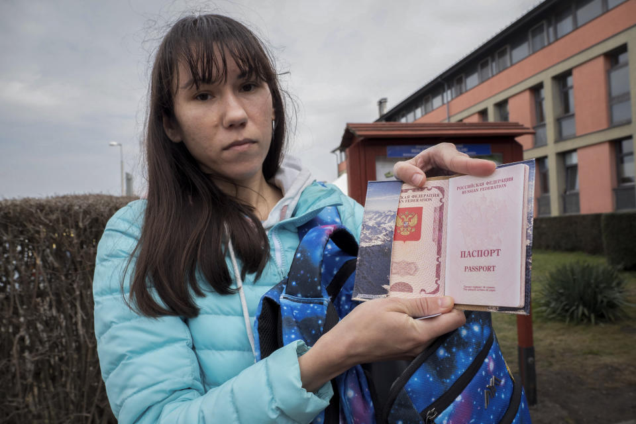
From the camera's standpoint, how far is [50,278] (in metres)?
3.03

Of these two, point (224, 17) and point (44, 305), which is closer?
point (224, 17)

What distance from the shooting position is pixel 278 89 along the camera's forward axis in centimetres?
151

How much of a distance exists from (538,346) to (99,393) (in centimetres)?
546

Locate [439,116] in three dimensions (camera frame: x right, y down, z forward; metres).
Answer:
(7.52, -5.92, 24.95)

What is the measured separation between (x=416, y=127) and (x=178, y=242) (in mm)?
2268

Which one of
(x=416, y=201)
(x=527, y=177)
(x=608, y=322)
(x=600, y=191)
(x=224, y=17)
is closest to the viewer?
(x=527, y=177)

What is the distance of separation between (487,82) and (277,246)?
22.7 meters

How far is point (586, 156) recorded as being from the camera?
16.1 meters

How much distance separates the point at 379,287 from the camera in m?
1.02

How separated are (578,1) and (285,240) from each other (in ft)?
65.2

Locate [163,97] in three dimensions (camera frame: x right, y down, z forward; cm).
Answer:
(-50, -37, 131)

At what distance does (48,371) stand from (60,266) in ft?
2.67

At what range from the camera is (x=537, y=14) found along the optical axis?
17422 millimetres

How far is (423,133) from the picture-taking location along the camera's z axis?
297 centimetres

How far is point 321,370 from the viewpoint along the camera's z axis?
35.2 inches

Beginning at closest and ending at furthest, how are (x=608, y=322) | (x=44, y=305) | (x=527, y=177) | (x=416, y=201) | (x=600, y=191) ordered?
(x=527, y=177)
(x=416, y=201)
(x=44, y=305)
(x=608, y=322)
(x=600, y=191)

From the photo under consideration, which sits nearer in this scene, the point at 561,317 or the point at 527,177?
the point at 527,177

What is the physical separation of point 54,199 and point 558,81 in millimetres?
19419

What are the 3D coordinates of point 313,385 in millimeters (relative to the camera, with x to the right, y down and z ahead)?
(-10, 393, 916)

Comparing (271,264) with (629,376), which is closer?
(271,264)

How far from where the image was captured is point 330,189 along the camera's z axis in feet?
4.65

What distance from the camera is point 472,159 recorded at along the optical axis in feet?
3.43
